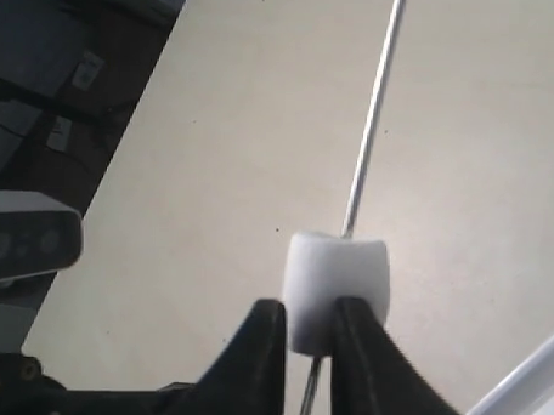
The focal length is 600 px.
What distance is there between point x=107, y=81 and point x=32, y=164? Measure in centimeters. Somewhere around 31.9 centimeters.
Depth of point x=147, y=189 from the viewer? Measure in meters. Maybe 0.747 meters.
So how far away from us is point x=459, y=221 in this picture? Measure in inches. The depth is 14.9 inches.
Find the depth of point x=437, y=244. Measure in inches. It's roughly 15.3 inches from the lens.
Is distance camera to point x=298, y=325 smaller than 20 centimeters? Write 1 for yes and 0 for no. 1
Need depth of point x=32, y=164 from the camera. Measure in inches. Roughly 69.8 inches from the viewpoint.
